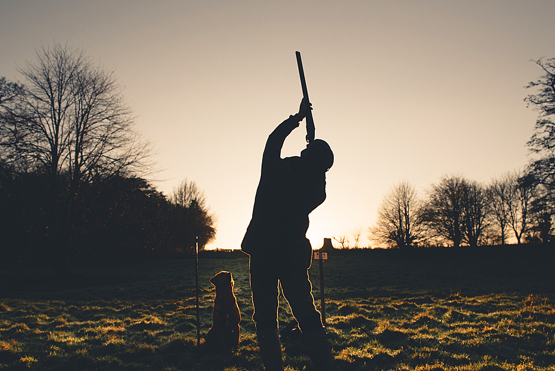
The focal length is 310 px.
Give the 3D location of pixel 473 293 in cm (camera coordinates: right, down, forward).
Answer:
(761, 420, 1229)

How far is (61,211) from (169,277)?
7.47m

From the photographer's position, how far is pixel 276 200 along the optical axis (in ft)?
6.51

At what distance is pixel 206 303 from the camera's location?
10172mm

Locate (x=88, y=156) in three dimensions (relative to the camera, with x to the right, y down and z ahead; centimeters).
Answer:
(-1013, -156, 1685)

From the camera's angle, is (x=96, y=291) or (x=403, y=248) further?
(x=403, y=248)

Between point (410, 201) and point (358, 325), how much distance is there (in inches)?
1466

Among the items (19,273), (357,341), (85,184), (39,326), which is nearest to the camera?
(357,341)

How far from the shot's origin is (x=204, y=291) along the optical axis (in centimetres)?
1324

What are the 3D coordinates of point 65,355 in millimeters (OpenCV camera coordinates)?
(-3082, 2483, 4626)

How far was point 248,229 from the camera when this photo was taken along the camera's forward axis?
2141 millimetres

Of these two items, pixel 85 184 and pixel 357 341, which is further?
pixel 85 184

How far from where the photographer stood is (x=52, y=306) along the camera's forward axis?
390 inches

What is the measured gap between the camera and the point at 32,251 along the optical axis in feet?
50.7

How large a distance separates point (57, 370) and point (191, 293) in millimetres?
9272

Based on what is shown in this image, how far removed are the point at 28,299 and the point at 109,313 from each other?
5.75 m

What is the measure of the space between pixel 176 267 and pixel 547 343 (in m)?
26.8

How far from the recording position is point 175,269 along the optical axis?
84.3ft

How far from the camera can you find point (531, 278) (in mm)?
18595

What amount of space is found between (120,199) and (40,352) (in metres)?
13.1

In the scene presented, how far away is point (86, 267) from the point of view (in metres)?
27.2

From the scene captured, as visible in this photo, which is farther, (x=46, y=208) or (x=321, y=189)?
(x=46, y=208)

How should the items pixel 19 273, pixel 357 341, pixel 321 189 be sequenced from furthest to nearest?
pixel 19 273 > pixel 357 341 > pixel 321 189
